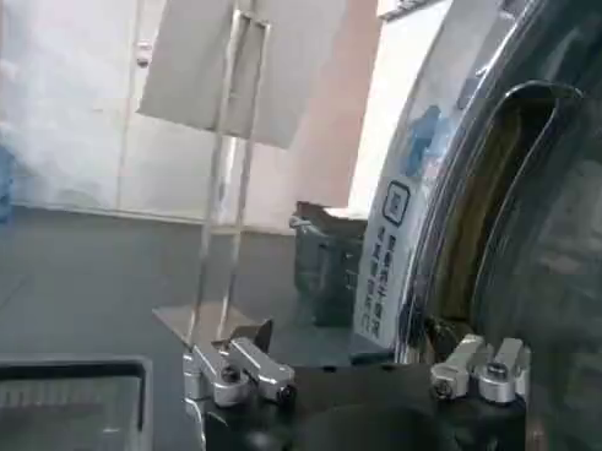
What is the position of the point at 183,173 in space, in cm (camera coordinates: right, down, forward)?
(-86.4, -38.3, 309.5)

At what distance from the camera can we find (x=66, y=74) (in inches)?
109.47

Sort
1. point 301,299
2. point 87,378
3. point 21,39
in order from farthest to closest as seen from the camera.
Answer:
1. point 21,39
2. point 301,299
3. point 87,378

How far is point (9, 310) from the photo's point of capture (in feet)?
4.381

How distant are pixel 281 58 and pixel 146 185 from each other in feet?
6.483

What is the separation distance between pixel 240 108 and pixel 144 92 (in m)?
0.303

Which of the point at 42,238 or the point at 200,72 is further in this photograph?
the point at 42,238

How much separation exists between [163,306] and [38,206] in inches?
74.99

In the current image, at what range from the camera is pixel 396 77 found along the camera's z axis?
1774mm

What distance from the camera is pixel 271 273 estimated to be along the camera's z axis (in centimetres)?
214.7

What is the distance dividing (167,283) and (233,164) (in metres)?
1.412

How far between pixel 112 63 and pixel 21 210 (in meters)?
1.127

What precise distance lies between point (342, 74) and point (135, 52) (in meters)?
1.451

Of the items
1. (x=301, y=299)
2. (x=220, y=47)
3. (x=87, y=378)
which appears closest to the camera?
(x=87, y=378)

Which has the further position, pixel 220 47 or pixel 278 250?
pixel 278 250

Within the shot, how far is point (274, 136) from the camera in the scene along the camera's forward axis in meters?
1.530

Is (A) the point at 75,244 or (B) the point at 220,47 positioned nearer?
(B) the point at 220,47

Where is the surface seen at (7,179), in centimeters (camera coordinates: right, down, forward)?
(-180.3, -28.1, 264.4)

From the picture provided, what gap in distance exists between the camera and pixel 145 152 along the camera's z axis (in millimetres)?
3003

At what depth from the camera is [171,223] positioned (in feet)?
10.195

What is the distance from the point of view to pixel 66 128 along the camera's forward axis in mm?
2847

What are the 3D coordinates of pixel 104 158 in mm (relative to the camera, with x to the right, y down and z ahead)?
(-1361, -463, 2947)

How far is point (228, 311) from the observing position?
57.45 inches
